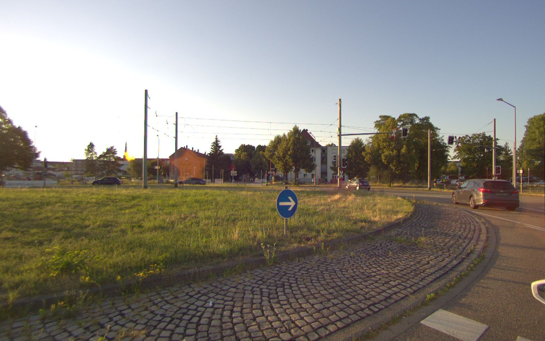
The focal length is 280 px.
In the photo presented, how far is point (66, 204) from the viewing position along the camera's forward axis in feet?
31.5

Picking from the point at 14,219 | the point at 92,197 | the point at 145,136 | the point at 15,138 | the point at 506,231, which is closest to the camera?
the point at 14,219

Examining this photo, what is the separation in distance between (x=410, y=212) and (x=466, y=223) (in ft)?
5.73

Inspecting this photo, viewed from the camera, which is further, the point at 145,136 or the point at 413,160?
the point at 413,160

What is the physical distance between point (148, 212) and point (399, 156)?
43.8m

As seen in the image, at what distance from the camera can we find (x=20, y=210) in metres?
8.02

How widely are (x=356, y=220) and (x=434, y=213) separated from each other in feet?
14.6

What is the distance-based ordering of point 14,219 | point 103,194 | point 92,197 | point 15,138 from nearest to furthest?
point 14,219 → point 92,197 → point 103,194 → point 15,138

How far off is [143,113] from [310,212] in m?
21.2

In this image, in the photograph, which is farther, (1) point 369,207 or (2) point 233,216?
(1) point 369,207

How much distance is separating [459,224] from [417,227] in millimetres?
1635

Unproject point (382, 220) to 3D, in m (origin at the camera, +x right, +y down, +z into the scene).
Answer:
(2.97, 1.26, 7.69)

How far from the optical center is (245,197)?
41.4ft

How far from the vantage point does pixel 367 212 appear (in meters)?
9.11

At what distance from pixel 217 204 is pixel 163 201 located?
2273 mm

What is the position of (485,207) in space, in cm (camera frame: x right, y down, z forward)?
(1036, 162, 1373)

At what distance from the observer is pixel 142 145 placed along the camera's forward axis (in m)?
24.6

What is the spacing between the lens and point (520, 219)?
9741mm

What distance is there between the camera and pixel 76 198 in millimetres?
10947

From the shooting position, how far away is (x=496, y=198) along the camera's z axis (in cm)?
1287

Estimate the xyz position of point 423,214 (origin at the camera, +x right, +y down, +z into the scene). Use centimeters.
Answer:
(530, 143, 997)

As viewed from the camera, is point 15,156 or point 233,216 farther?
point 15,156

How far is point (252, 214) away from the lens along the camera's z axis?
7.94m
